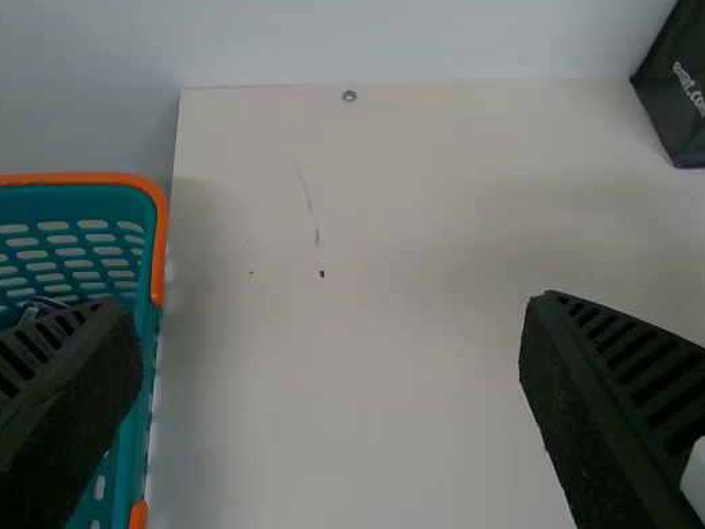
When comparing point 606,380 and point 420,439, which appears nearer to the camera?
point 606,380

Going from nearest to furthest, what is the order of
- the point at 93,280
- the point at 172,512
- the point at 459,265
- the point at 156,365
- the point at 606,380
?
the point at 606,380, the point at 172,512, the point at 156,365, the point at 459,265, the point at 93,280

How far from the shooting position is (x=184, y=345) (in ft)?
1.309

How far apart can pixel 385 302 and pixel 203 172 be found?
205mm

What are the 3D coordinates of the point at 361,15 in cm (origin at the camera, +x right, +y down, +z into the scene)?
(0.8, -22.6, 47.5)

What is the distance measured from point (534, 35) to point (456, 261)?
24.9 centimetres

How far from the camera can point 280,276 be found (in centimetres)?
43.0

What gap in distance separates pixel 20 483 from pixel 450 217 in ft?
1.371

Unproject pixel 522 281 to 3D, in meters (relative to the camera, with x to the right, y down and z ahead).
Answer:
(0.143, 0.015, 0.436)

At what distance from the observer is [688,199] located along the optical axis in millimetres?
484

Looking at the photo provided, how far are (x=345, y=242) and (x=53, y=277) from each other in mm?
290

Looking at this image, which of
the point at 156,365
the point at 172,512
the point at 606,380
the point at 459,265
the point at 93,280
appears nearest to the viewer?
the point at 606,380

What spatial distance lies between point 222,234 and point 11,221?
0.176m

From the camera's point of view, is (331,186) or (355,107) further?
(355,107)

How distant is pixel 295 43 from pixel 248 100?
0.073 m

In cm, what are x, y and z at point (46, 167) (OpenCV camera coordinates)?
(-34.9, -11.1, 60.5)

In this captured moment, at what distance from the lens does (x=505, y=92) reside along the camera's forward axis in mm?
543

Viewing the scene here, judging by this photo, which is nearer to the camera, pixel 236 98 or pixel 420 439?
pixel 420 439

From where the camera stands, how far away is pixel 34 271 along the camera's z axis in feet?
1.629

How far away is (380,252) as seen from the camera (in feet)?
1.458

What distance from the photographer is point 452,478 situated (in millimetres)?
359

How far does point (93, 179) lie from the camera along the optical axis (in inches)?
16.40

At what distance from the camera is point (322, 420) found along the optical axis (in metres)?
0.375
